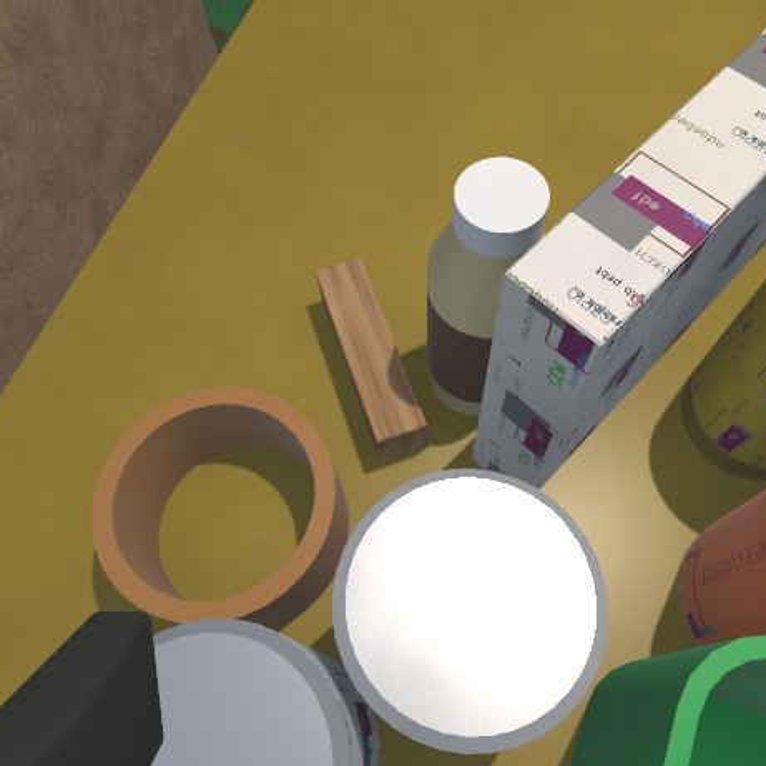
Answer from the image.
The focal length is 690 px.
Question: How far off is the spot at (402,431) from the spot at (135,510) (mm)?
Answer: 113

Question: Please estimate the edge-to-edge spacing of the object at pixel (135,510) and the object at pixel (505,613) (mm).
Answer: 19

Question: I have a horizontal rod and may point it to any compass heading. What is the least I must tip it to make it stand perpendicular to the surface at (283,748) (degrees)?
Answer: 90

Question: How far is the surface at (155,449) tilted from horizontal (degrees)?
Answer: 90

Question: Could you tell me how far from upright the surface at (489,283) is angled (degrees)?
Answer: 23

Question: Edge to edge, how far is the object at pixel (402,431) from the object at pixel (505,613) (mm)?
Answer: 44

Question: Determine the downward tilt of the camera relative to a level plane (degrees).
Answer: 64

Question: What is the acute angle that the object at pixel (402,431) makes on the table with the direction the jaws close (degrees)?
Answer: 70

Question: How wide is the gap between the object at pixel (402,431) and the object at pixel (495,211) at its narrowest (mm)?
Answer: 12

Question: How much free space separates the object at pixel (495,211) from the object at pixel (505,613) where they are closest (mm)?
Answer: 61

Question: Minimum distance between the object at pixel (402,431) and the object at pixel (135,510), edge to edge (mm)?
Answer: 20

